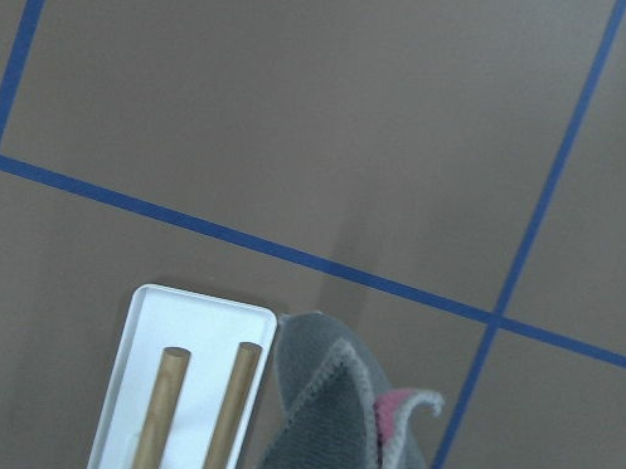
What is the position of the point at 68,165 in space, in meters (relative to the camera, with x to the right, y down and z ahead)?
(-0.168, -0.048, 0.410)

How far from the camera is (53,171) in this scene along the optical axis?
1.344ft

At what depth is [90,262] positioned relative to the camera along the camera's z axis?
42.3cm

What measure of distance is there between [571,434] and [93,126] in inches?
18.42

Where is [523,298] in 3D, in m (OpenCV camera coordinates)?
(0.176, 0.054, 0.484)

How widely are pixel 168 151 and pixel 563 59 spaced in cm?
31.5

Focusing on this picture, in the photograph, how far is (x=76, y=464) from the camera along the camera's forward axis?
1.458ft

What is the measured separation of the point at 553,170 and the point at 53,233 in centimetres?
38.4

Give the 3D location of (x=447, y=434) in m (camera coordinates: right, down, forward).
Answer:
(0.114, 0.169, 0.493)

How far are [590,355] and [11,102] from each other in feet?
1.62

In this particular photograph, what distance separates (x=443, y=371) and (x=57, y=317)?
0.30 m

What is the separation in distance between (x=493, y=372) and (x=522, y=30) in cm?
28.0

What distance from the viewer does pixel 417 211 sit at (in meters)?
0.46

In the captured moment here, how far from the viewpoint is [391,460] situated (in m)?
0.16

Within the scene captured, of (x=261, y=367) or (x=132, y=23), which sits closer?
(x=132, y=23)

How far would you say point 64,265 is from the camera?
1.379 feet

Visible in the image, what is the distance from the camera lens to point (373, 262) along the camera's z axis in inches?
18.01

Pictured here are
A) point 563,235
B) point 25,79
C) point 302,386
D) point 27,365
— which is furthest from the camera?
point 563,235

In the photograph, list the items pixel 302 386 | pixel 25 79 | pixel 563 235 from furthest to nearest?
pixel 563 235 > pixel 25 79 > pixel 302 386

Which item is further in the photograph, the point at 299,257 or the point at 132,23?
the point at 299,257

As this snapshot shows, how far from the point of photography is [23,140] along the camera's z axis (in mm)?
403

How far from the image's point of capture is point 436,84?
1.453ft

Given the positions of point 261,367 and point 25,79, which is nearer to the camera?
point 25,79
